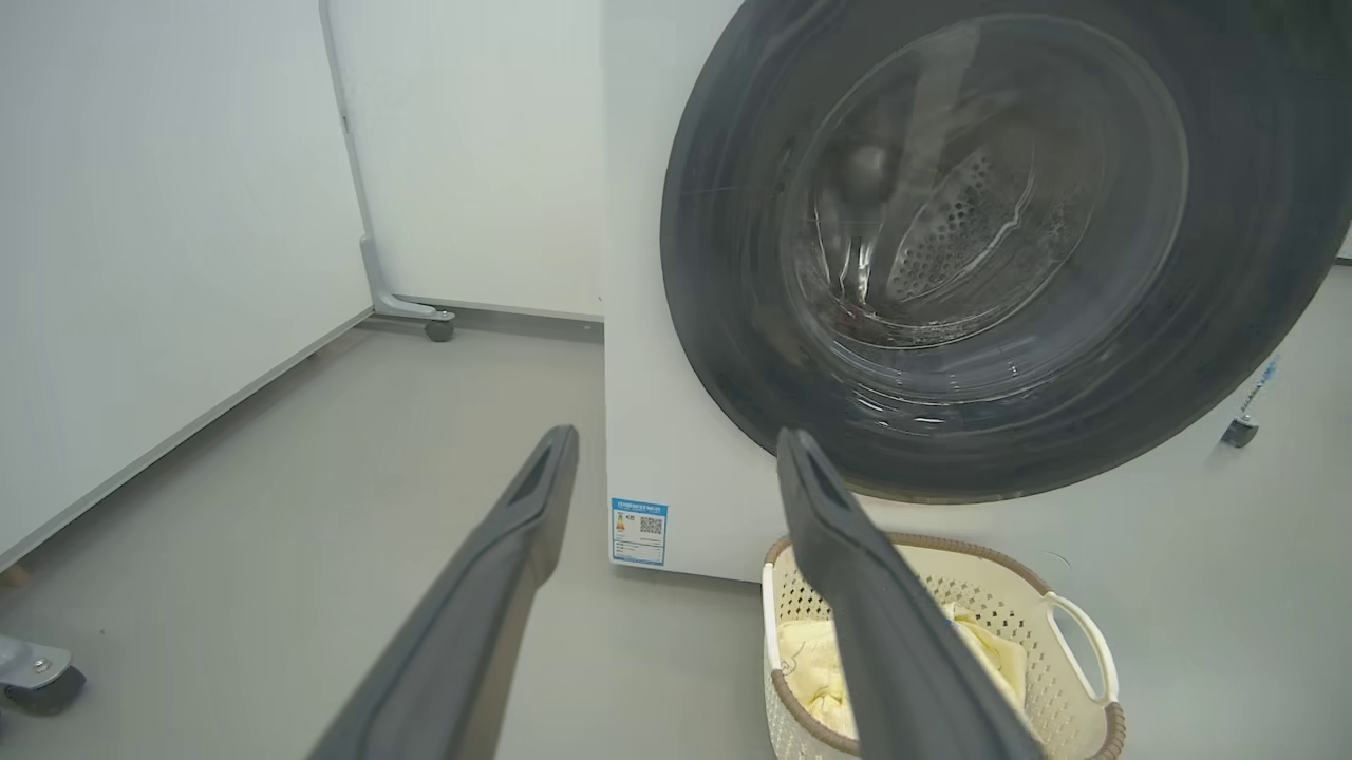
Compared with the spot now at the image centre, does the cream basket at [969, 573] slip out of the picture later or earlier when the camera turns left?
Earlier.
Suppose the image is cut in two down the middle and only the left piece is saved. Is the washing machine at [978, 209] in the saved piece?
No.
